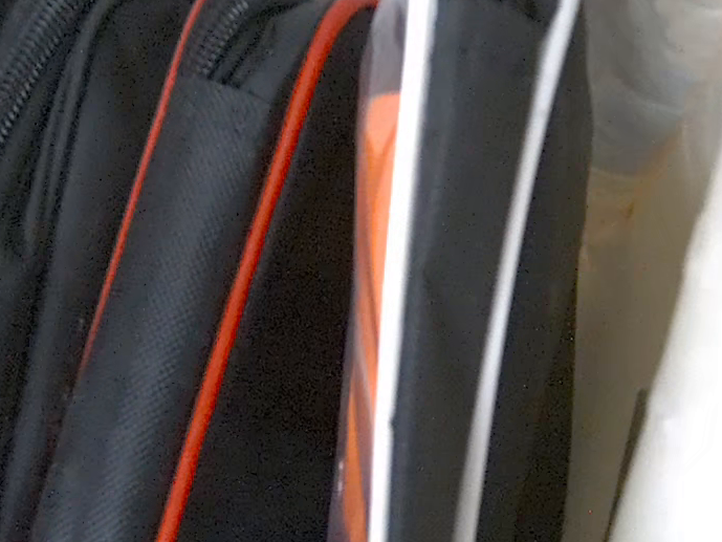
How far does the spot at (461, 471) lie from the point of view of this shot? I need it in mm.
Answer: Depth: 76 mm.
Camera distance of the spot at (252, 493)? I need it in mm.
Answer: Its depth is about 105 mm.
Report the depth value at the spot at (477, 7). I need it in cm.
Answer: Maybe 8.4 cm.
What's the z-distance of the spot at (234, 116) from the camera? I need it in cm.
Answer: Roughly 11.2 cm.
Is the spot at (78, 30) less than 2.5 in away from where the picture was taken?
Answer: No
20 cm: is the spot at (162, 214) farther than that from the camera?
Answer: No
